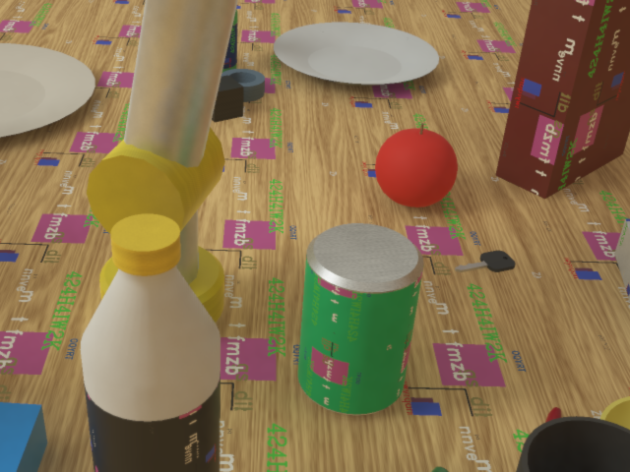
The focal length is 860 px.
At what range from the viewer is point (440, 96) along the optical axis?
40.12 inches

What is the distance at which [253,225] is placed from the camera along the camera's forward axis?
0.76 meters

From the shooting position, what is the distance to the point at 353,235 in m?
0.55

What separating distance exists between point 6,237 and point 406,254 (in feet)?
1.20

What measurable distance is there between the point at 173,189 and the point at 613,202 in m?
0.48

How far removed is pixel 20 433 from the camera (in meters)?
0.49

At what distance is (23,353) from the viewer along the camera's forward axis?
23.60 inches

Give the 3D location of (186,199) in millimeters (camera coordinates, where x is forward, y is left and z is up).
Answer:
(555, 84, 24)

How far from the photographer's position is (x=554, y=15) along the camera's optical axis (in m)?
0.75

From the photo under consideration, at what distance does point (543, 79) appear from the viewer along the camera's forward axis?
2.573ft

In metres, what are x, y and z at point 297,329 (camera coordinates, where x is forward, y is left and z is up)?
(0.642, 0.013, -0.070)

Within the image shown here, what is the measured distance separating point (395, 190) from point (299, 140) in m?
0.17

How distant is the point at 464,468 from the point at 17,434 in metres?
0.27

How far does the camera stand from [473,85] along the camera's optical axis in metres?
1.05

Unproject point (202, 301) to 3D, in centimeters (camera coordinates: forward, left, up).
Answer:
(61.1, 8.1, -4.7)

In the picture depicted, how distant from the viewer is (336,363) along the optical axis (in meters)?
0.55
